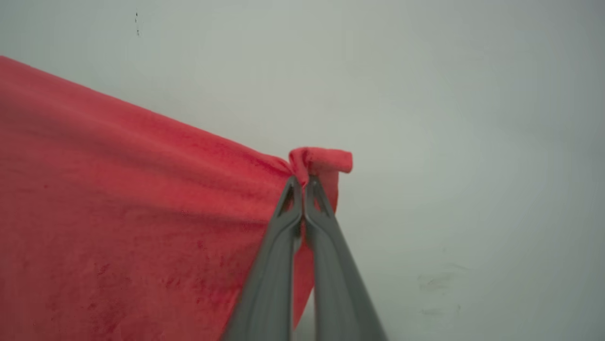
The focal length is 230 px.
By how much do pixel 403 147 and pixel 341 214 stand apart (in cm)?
17.3

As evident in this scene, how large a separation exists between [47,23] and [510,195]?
3.023 ft

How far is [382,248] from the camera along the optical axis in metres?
0.477

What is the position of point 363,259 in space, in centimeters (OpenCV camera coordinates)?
(13.4, 19.6, 49.4)

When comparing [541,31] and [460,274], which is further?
[460,274]

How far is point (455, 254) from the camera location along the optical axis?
453mm

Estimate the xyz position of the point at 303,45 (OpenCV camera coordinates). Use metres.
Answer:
(0.004, -0.189, 0.356)

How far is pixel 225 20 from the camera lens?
1.179 ft

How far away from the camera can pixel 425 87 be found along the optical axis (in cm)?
34.9

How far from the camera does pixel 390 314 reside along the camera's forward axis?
0.545m

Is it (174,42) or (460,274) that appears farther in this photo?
(460,274)

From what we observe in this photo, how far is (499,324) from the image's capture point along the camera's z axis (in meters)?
0.507

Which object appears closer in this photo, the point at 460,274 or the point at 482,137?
the point at 482,137

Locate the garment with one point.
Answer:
[142, 213]

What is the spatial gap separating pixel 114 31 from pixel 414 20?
1.625ft

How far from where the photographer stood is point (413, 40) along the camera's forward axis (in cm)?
32.9

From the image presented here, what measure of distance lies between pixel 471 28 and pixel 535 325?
657 mm

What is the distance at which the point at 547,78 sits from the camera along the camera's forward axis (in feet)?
1.032
